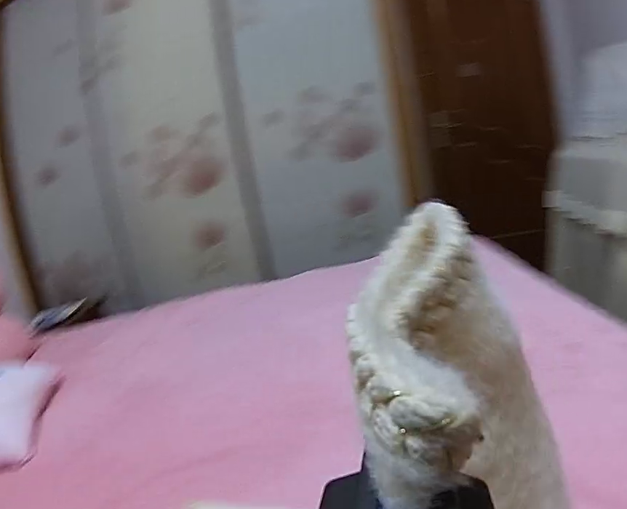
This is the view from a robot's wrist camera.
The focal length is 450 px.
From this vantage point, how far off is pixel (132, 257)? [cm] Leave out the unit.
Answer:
199.0
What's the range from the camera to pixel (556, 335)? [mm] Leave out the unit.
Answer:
602
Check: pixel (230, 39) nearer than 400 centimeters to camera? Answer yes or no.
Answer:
Yes.
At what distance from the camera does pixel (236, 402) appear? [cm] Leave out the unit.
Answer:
67.7
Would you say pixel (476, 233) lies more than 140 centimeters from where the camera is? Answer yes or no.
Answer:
Yes.
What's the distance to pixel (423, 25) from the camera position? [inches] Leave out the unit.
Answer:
84.7
